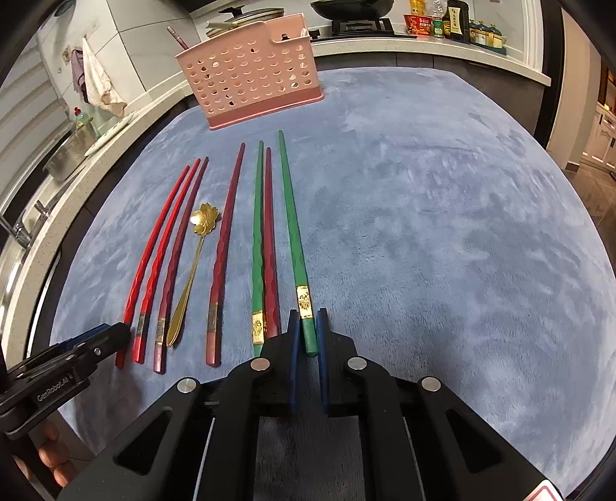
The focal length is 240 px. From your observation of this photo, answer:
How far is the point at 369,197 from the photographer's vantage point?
0.545ft

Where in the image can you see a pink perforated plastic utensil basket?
(250, 83)

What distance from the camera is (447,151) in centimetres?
18.0

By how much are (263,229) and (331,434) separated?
0.451 ft

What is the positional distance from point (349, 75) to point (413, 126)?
246 mm

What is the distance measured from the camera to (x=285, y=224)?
0.556 feet

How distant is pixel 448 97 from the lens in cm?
25.1

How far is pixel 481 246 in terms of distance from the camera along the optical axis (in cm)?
12.5

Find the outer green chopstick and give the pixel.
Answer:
(293, 231)

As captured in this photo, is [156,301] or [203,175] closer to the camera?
[156,301]

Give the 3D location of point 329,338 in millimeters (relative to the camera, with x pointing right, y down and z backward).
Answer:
(8, 32, -92)

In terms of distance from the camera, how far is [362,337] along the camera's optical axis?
11.7 cm

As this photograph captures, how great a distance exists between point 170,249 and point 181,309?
0.067 m

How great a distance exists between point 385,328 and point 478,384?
62 mm

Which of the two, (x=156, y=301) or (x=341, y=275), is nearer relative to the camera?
(x=341, y=275)

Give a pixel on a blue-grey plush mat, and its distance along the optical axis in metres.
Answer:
(442, 216), 0.144 metres

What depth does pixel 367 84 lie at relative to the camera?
30.5 centimetres

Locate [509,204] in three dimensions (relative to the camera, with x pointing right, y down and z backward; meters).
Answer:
(0.159, -0.044, -0.136)

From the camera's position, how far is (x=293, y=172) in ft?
0.659

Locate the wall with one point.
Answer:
[127, 63]

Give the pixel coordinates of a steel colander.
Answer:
(71, 152)

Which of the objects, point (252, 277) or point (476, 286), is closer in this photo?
point (476, 286)
